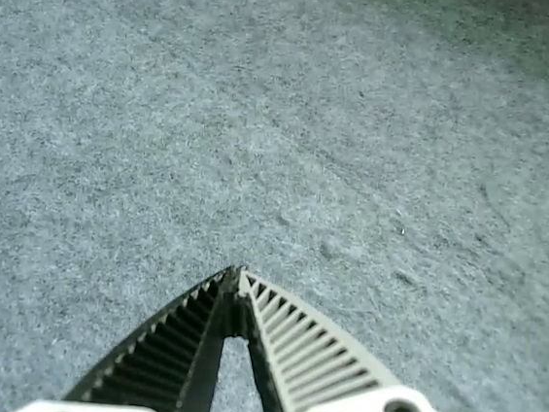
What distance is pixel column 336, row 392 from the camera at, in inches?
Approximately 3.3 in

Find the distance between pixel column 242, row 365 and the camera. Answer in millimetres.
Approximately 176 mm

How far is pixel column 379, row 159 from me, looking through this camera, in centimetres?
Approximately 23.5 cm

